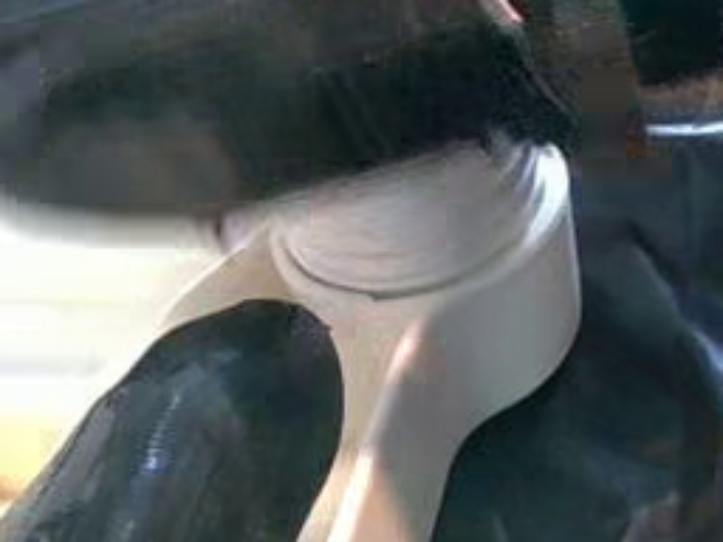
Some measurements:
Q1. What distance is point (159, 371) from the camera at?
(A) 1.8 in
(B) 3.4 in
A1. B

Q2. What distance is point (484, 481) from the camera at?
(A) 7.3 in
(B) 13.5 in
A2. A

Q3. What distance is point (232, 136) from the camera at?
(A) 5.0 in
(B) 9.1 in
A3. A

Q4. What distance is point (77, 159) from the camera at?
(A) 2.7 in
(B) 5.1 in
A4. B

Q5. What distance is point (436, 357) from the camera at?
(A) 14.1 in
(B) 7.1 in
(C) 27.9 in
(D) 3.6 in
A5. B

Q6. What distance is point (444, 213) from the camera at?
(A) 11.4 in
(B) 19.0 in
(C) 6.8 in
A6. C

